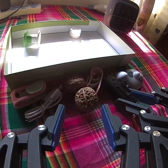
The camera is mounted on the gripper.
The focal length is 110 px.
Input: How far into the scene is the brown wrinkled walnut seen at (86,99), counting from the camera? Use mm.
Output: It's 125 mm away.
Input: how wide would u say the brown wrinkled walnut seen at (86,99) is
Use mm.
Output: 29 mm
